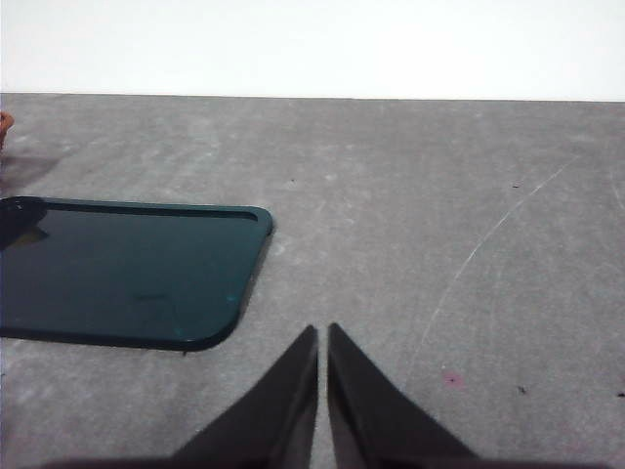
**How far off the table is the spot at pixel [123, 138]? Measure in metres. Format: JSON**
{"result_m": 0.000}

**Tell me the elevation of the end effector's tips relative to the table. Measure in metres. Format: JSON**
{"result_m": 0.115}

